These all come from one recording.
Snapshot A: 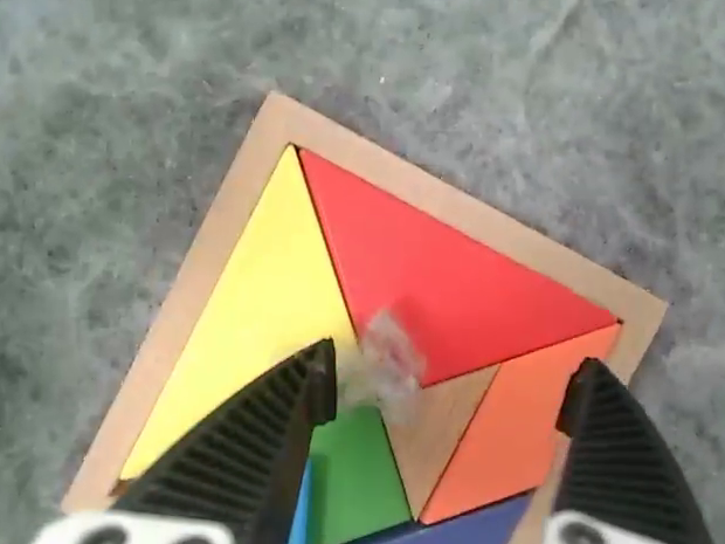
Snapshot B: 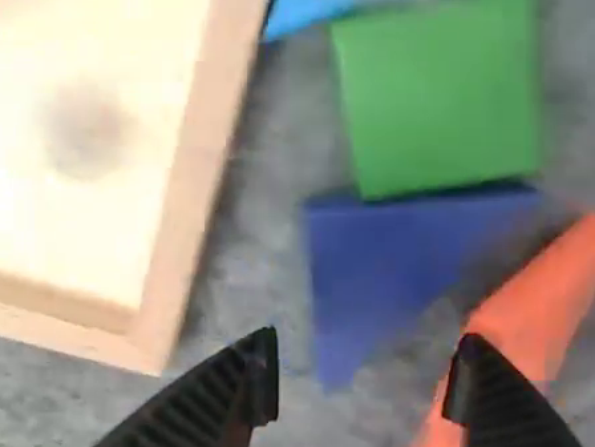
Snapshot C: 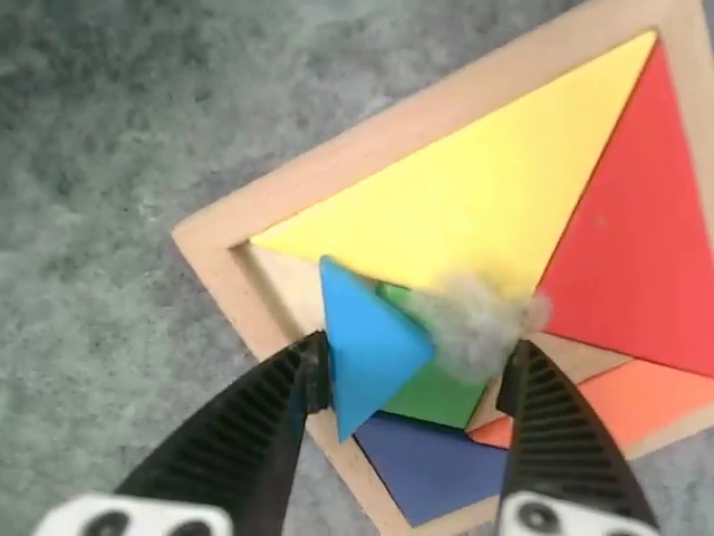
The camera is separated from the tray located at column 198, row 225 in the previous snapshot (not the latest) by 5.0 inches.
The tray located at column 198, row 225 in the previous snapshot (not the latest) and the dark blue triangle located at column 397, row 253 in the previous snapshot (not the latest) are 1.7 inches apart.
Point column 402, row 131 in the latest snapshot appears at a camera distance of 4.4 inches.
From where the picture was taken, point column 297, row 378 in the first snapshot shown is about 4.4 inches away.
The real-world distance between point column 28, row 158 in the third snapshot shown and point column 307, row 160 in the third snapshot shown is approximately 2.5 inches.
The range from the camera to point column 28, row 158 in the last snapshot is 4.5 inches.
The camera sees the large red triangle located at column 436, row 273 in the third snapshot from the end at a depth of 5.5 inches.
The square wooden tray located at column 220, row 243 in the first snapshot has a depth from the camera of 5.4 inches.
